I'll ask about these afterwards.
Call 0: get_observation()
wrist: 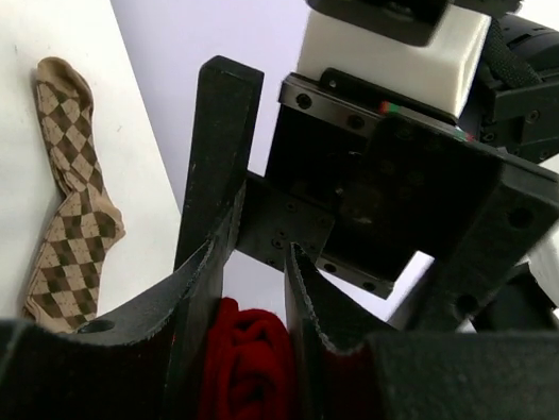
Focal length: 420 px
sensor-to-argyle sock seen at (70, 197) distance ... 37 centimetres
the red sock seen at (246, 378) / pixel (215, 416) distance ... 1 centimetre
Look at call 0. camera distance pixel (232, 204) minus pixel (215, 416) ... 7 centimetres
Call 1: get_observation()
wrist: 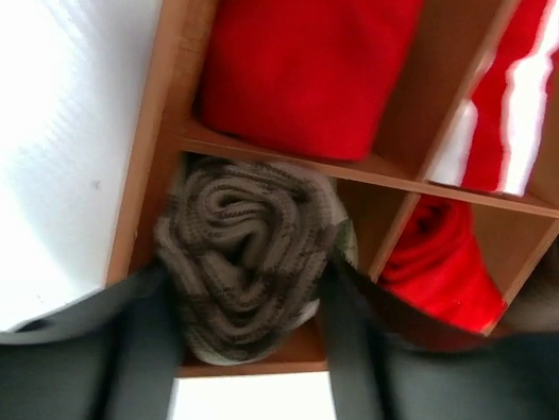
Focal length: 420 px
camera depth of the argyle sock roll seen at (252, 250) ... 12 centimetres
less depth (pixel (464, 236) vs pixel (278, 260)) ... pixel (278, 260)
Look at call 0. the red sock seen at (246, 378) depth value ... 10 centimetres
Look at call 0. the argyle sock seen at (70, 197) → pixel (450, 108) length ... 34 centimetres
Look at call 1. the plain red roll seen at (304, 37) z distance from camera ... 11 centimetres
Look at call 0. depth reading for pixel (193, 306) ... 9 centimetres
